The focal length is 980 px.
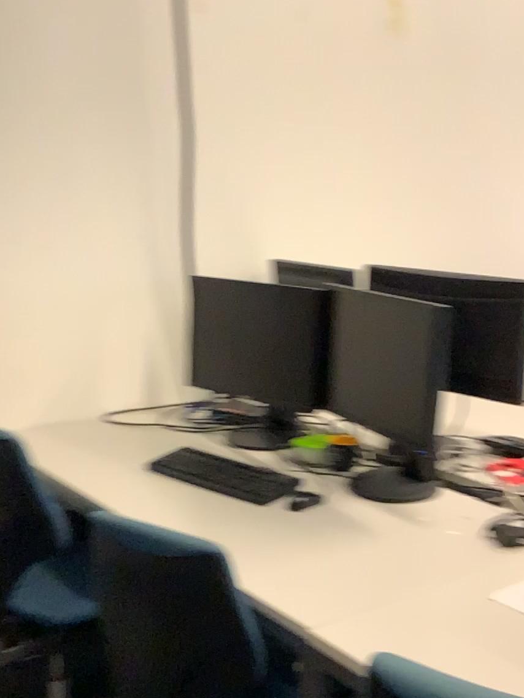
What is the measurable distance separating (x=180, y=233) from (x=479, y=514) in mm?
1512

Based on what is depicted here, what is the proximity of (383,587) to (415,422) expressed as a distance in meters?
0.55

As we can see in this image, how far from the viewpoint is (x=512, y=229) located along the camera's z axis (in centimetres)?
437

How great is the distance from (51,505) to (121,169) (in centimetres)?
128

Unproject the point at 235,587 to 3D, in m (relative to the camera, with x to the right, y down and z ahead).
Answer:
(-0.05, 0.49, 1.99)

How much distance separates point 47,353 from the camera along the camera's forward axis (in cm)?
317

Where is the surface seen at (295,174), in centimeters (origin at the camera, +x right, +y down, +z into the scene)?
(12, -64, 364)

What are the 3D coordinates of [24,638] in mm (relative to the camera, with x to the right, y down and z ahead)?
(-617, 752, 2502)

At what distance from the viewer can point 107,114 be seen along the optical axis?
10.4 ft

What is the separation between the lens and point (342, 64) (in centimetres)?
367

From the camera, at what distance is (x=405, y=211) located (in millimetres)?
3992

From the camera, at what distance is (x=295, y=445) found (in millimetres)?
2873

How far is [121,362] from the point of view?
335 centimetres

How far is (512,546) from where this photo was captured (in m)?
2.22

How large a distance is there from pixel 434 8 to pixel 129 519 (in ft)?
8.26

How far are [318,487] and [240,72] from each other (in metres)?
1.58

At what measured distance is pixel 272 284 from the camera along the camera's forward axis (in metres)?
3.07
